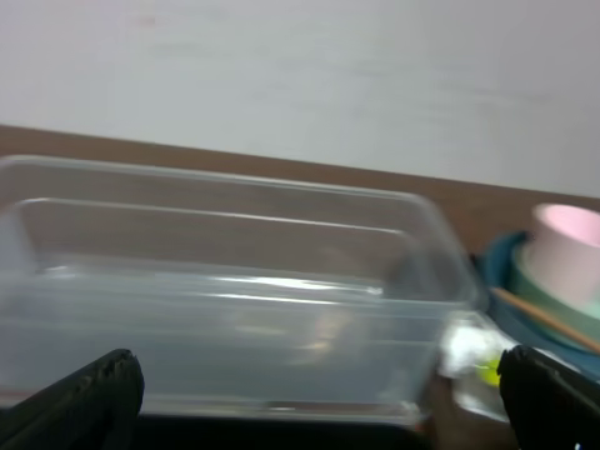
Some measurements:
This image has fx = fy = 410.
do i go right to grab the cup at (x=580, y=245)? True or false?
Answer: True.
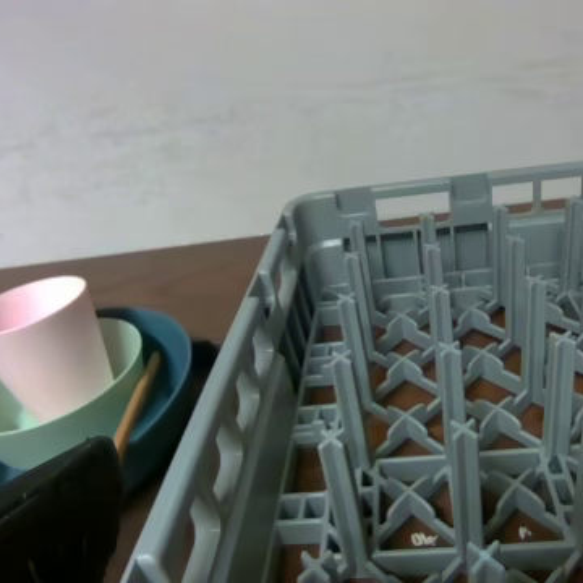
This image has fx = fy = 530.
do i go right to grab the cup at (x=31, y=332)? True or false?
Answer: False.
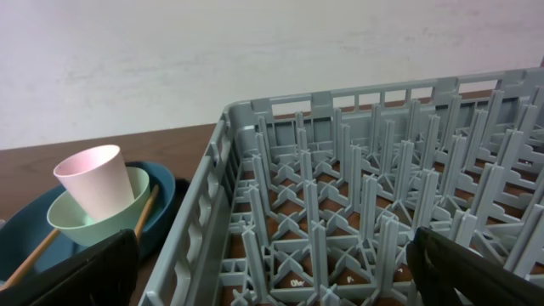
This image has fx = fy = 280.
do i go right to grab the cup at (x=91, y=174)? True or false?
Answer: False.
